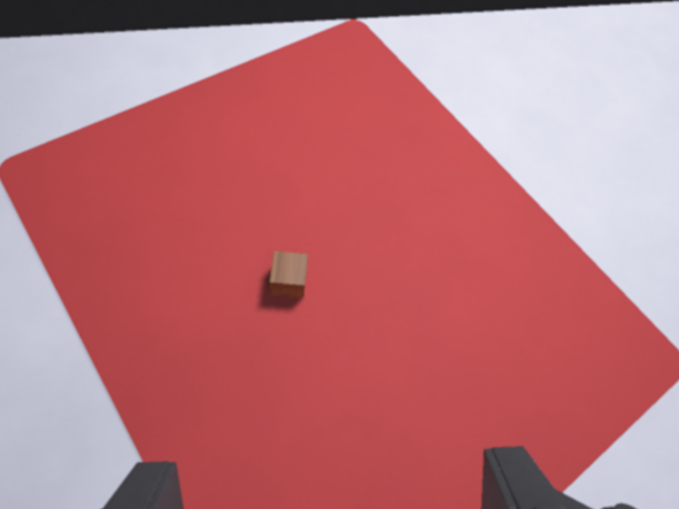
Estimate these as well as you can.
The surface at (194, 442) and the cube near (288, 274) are 0.126 metres apart.
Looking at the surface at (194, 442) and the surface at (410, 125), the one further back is the surface at (410, 125).
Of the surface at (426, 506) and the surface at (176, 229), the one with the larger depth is the surface at (176, 229).
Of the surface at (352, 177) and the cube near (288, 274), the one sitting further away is the surface at (352, 177).
